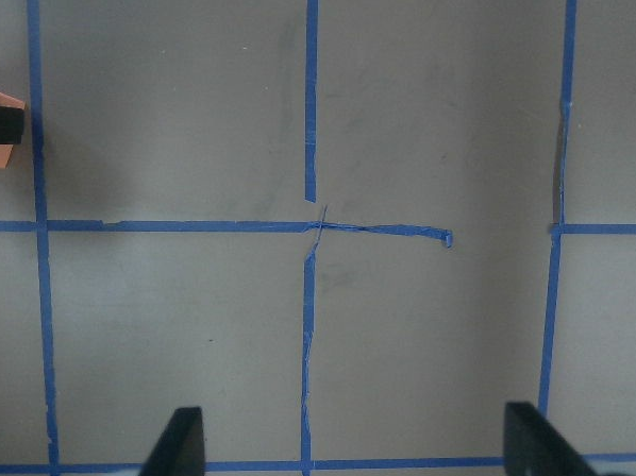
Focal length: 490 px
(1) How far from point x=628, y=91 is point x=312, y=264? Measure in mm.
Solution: 332 mm
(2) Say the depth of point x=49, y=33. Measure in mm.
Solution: 421 mm
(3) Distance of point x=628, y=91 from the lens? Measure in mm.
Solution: 457 mm
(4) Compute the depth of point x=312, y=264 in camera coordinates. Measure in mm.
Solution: 459 mm
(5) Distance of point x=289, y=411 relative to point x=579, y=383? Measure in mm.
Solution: 287 mm
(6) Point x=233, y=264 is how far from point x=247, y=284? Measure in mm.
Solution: 23 mm
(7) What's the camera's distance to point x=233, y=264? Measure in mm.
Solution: 455 mm
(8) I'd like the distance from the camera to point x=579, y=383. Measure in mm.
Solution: 490 mm
